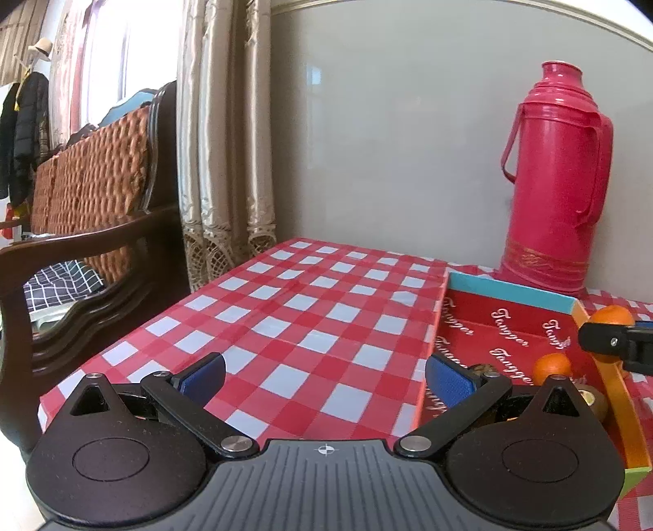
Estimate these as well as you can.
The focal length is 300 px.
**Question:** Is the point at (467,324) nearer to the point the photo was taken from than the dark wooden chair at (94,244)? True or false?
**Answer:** true

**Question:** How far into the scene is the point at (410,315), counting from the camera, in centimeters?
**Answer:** About 35.0 centimeters from the camera.

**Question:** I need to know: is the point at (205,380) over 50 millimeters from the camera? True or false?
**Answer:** true

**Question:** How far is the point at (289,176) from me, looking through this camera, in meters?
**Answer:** Roughly 0.636 meters from the viewpoint.

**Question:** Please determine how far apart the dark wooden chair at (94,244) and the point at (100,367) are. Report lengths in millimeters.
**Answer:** 348 millimeters or so.

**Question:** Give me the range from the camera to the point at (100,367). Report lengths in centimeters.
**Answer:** Around 23.6 centimeters.

